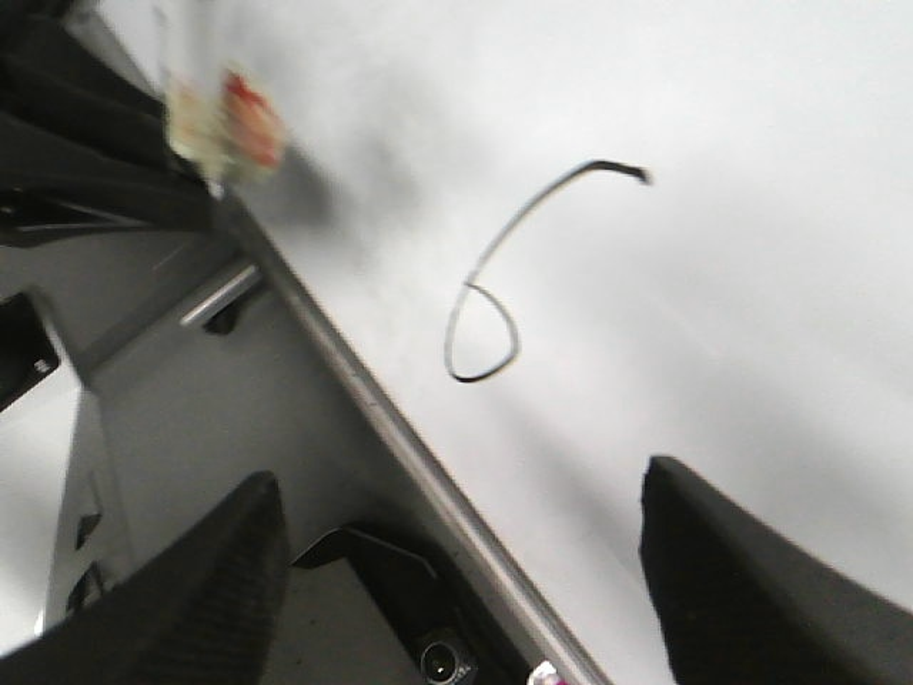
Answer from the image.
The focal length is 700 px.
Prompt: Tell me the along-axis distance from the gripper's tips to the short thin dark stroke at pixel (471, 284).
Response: I'd say 0.161 metres.

